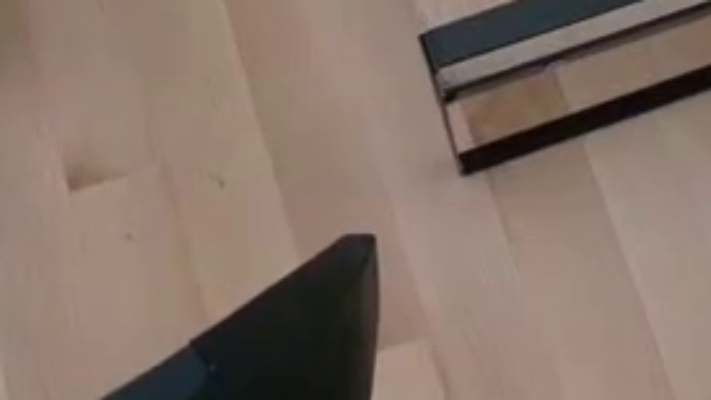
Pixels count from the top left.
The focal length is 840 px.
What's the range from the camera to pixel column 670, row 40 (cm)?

Around 38 cm.

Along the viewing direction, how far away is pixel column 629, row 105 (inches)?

Around 15 in.

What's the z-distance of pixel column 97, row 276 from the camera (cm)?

Around 41 cm.

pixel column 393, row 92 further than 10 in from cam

Yep.

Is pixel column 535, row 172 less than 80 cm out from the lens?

Yep.

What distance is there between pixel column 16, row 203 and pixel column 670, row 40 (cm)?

Around 32 cm.

